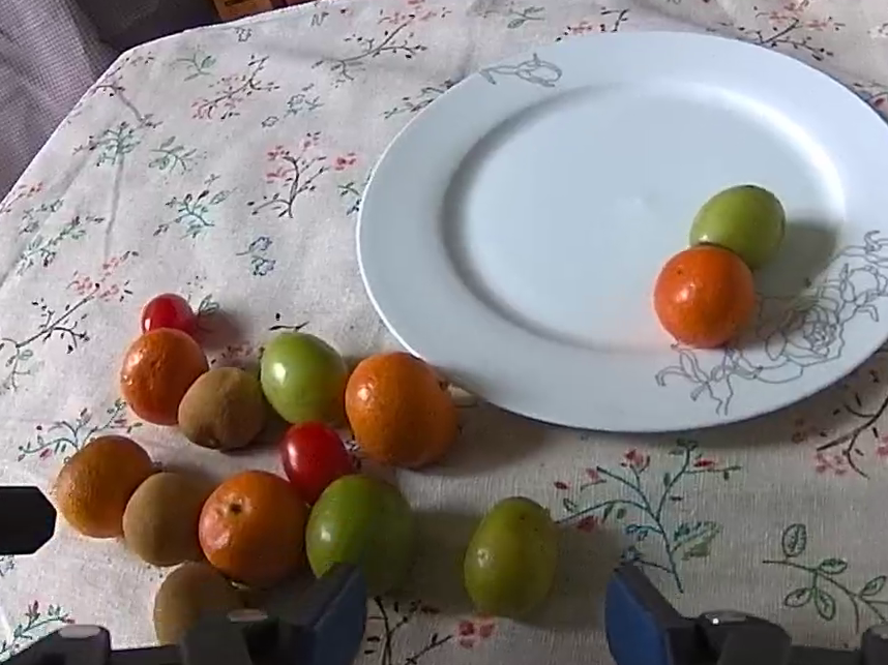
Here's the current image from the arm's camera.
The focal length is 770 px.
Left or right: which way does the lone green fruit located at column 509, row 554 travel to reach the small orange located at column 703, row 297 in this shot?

right

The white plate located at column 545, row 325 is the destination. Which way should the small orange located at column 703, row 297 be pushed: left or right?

left

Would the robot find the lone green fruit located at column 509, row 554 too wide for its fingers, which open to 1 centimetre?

yes

